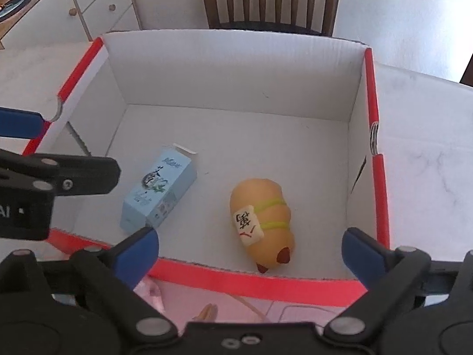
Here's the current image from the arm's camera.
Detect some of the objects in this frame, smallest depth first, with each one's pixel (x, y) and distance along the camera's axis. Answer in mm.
1. light blue carton: [151, 200], 284 mm
2. white cardboard box: [299, 113], 369 mm

